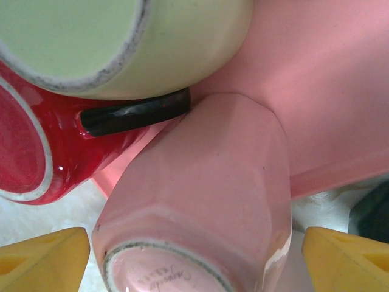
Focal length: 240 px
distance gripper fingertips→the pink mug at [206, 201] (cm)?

approximately 3.0 centimetres

